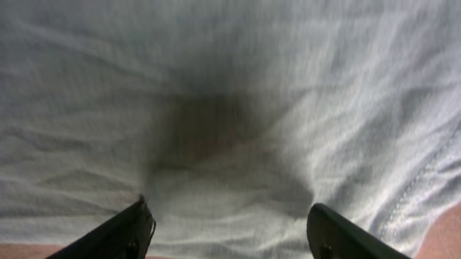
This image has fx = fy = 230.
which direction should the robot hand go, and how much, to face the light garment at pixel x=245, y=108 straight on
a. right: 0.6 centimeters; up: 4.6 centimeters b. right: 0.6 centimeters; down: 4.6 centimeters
a

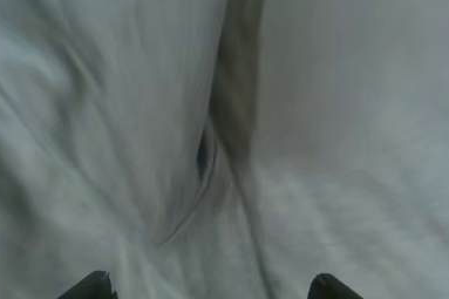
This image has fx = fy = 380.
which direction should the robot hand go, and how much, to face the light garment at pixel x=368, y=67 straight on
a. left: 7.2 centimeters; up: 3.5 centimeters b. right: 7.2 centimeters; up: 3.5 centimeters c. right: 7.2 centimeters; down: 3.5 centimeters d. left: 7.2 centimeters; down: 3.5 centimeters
b

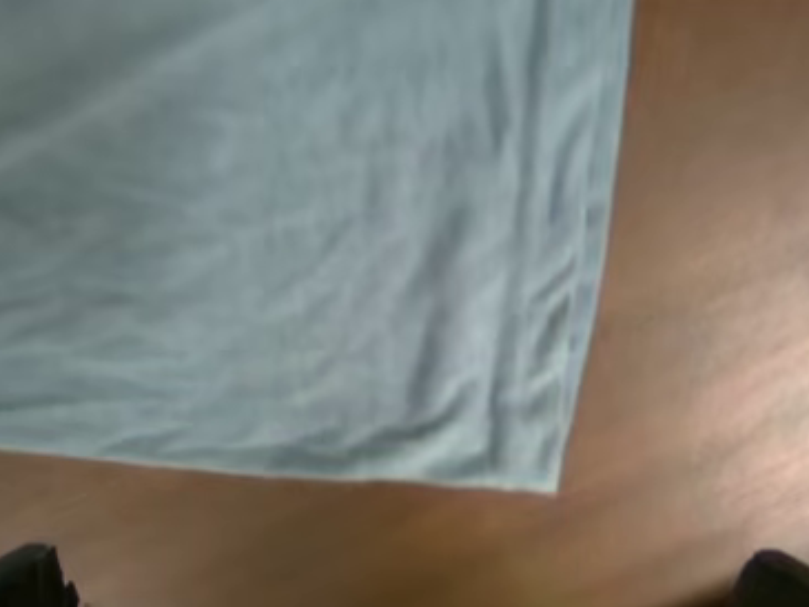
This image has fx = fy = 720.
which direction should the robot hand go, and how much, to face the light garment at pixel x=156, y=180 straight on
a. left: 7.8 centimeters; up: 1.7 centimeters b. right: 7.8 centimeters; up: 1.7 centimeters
a

